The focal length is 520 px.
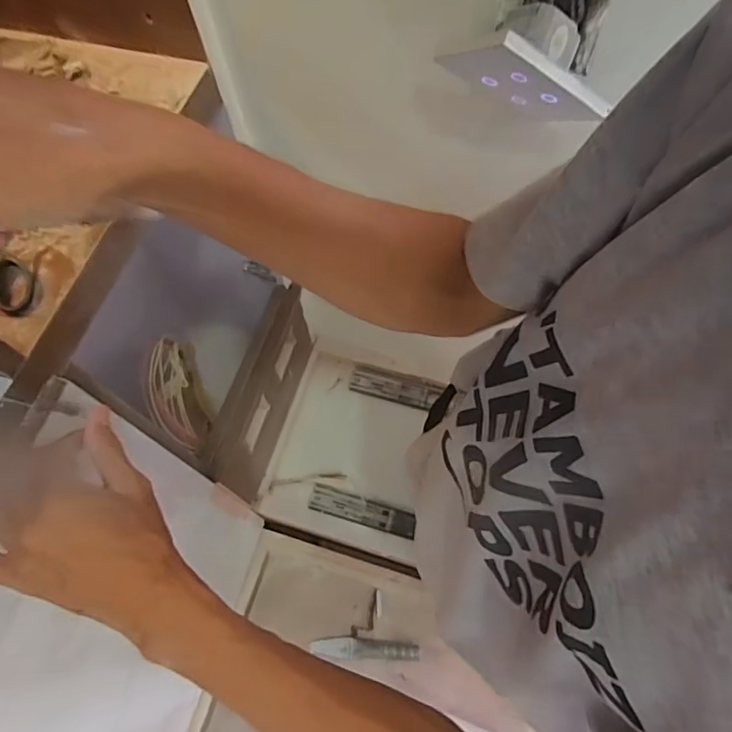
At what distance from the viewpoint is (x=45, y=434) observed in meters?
0.37

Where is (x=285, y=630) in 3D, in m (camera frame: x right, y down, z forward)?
(-0.147, 0.485, 0.945)

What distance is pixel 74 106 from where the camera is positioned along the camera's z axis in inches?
6.91

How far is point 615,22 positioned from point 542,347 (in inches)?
11.38

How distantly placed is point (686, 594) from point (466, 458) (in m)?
0.19

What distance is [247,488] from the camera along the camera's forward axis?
0.89 meters

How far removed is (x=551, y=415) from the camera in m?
0.27

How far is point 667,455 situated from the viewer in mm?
203

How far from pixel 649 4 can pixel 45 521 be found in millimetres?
538

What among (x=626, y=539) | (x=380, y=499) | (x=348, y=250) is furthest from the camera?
(x=380, y=499)

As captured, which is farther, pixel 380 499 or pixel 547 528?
pixel 380 499

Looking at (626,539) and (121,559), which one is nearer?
(626,539)

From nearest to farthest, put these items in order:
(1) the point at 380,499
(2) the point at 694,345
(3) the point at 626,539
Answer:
(2) the point at 694,345
(3) the point at 626,539
(1) the point at 380,499

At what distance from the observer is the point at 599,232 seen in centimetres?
24.3

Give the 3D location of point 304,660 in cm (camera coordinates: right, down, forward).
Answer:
(-3.9, 19.0, 33.2)

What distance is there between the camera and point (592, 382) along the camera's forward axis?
0.795 feet

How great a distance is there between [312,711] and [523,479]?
18.8 cm

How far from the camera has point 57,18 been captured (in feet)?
1.62

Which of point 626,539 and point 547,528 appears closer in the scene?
point 626,539

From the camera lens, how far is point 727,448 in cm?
17.9

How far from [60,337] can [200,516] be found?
617mm

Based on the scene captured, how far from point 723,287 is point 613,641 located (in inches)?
6.25

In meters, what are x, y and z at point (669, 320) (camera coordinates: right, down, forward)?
(0.117, -0.017, 0.199)
